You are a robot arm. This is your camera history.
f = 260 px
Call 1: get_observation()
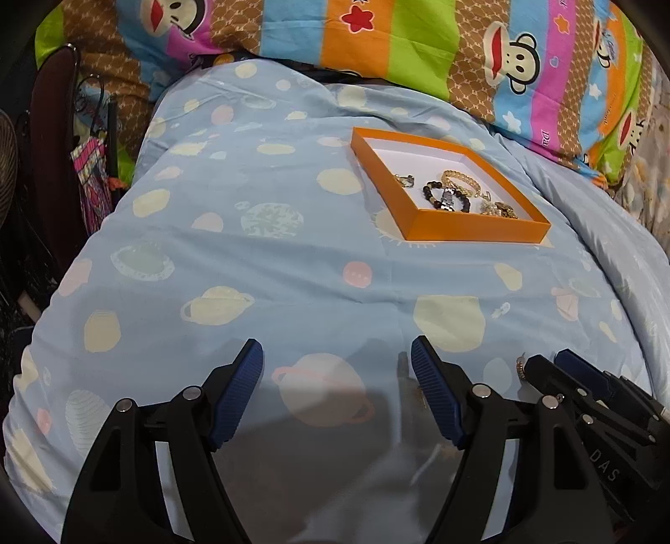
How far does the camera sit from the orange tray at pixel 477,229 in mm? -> It's 206 mm away.
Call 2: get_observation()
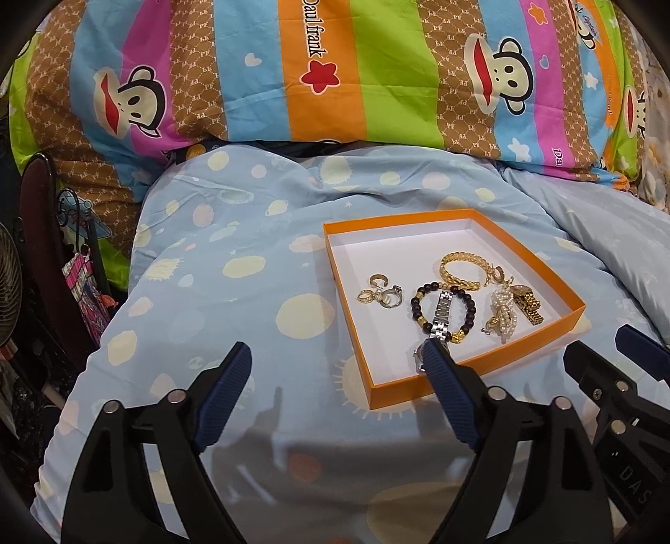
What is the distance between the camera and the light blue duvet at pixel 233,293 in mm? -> Looks like 247 mm.
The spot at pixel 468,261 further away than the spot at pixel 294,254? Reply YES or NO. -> NO.
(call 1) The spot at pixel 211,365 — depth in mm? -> Maybe 119 mm.
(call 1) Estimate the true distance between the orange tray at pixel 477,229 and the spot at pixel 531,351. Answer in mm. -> The distance is about 117 mm.
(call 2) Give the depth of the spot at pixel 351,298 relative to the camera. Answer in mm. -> Approximately 228 mm.
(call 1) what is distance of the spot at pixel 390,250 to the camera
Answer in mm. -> About 193 mm from the camera.
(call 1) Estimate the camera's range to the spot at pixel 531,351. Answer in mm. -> That's 140 mm.
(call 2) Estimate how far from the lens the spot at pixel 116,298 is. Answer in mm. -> Close to 435 mm.
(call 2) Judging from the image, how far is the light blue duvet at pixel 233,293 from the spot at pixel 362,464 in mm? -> Roughly 197 mm in a straight line.
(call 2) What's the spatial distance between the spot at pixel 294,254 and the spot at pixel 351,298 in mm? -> About 101 mm apart.
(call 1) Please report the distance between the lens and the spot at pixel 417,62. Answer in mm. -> 387 mm.
